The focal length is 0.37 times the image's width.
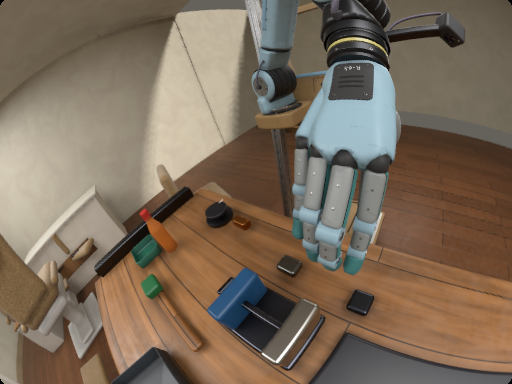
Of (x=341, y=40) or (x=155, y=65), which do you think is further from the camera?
(x=155, y=65)

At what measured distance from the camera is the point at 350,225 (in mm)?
1085

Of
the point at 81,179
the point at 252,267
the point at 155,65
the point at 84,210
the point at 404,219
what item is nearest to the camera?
the point at 252,267

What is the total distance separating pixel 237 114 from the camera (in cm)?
415.3

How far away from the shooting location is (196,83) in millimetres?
3267

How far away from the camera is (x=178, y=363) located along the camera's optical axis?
10.18 inches

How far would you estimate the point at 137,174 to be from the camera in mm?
2872

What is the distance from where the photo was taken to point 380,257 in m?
0.33

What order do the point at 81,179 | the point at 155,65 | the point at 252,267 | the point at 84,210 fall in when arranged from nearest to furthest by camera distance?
1. the point at 252,267
2. the point at 84,210
3. the point at 81,179
4. the point at 155,65

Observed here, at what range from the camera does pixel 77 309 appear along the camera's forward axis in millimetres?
1178

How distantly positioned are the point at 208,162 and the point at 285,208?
2.82 metres

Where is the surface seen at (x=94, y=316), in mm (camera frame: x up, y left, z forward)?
(-1369, 1776, 1236)

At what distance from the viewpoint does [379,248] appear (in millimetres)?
347

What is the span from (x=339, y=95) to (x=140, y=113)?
137.69 inches

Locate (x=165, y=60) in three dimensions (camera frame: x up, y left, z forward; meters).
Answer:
(2.429, 1.672, 2.669)

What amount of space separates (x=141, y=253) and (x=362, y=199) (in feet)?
2.31

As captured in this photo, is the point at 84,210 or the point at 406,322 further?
the point at 84,210

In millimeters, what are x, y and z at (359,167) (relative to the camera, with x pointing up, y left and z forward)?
(15, -64, 105)

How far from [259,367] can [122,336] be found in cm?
38.5

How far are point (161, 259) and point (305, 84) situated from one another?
2.548 ft

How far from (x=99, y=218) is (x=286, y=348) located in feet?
8.72

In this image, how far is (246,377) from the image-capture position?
0.729 feet

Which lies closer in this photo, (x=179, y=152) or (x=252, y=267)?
(x=252, y=267)
